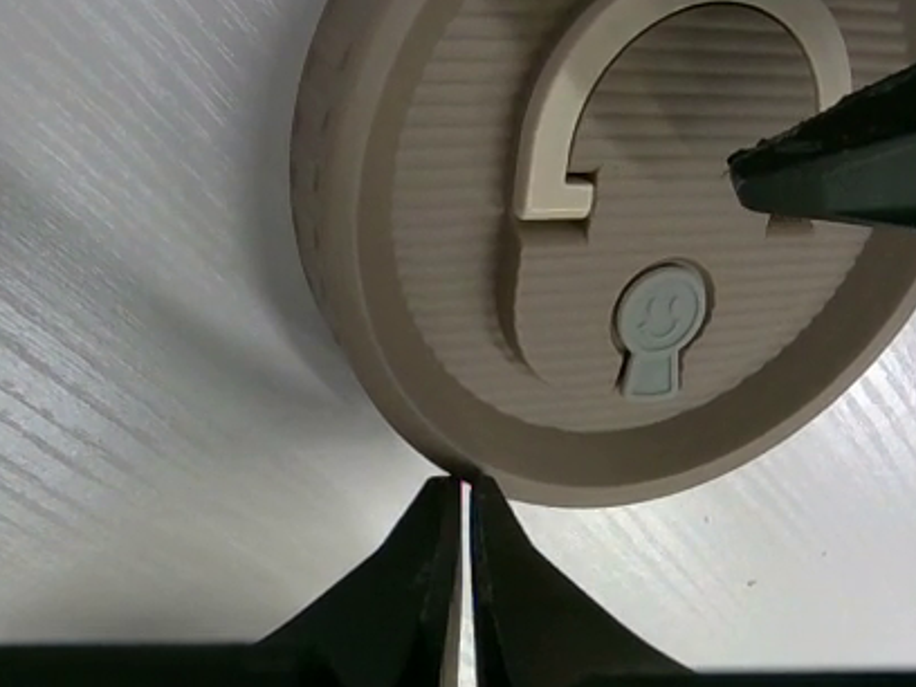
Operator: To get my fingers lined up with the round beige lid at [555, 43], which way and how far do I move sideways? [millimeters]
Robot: Approximately 12 millimeters right.
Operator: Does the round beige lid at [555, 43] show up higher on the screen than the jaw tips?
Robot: Yes.
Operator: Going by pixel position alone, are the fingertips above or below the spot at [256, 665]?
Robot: In the image, the fingertips are above the spot at [256, 665].
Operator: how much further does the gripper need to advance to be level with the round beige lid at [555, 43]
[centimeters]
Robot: Something like 2.6 centimeters.
